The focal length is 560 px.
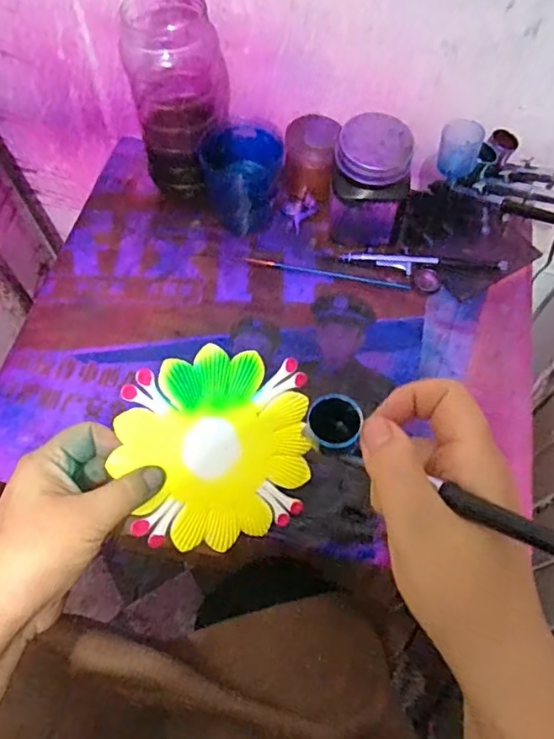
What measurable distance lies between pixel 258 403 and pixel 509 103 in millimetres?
360

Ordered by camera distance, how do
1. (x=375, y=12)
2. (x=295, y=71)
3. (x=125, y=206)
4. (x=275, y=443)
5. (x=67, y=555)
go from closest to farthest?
(x=67, y=555) < (x=275, y=443) < (x=375, y=12) < (x=295, y=71) < (x=125, y=206)

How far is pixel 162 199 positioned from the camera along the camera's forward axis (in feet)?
1.841

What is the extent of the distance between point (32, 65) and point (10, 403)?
13.53 inches

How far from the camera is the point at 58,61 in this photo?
0.537 metres

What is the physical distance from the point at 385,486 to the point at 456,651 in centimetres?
6.9

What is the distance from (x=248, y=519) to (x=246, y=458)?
0.040 m

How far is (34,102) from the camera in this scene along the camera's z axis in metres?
0.586

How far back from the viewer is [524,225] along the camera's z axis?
1.820ft

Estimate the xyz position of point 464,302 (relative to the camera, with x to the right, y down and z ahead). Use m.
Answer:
(0.169, -0.060, 0.508)

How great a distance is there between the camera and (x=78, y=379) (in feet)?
1.534

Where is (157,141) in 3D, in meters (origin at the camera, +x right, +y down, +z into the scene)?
(-0.113, -0.216, 0.526)

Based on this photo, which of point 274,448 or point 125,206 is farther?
point 125,206

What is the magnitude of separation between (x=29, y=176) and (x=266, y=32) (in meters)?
0.373

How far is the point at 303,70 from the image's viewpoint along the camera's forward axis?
0.498 meters

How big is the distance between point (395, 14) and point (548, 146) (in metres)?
0.190

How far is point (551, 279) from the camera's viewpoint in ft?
2.177

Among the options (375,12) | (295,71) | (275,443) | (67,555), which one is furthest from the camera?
(295,71)

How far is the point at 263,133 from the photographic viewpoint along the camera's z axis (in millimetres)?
504

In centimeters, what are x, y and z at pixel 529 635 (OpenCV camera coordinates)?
(9.7, 10.3, 21.6)

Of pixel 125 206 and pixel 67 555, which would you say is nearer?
pixel 67 555

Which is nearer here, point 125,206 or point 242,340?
point 242,340

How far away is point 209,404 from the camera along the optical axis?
34.2 cm
